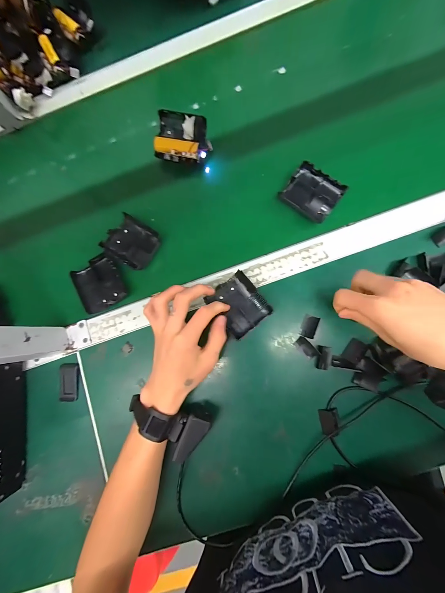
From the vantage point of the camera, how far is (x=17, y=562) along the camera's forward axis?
338mm

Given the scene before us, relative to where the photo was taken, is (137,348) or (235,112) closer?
(137,348)

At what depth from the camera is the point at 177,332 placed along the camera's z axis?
27.7 centimetres

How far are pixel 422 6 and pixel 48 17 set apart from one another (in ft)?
2.17

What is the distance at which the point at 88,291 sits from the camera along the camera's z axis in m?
0.37

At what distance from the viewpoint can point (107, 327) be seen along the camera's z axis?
368 mm

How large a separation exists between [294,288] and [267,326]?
0.07 meters

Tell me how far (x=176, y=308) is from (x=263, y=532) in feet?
0.89

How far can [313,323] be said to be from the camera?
1.071ft

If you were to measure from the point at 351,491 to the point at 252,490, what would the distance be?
0.408ft

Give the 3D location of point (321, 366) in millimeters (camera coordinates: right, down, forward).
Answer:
(137, 96, 320)

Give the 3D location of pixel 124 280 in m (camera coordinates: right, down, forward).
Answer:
(-0.152, -0.025, 0.360)

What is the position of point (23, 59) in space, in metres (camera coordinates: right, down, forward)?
(-0.347, -0.413, 0.404)

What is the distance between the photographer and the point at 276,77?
0.40 m

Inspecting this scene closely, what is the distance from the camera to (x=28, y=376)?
0.37m

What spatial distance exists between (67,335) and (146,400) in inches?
6.94

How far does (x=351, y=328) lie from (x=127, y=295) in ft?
1.12

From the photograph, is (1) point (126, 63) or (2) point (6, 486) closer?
(2) point (6, 486)

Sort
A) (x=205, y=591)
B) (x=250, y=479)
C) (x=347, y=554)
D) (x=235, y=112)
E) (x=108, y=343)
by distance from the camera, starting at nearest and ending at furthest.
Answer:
(x=347, y=554) < (x=205, y=591) < (x=250, y=479) < (x=108, y=343) < (x=235, y=112)

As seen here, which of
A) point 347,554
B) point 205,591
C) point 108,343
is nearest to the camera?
point 347,554

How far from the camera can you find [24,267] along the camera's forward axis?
40.2 cm

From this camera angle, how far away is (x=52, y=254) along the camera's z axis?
0.43 metres

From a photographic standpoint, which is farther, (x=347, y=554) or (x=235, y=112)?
(x=235, y=112)
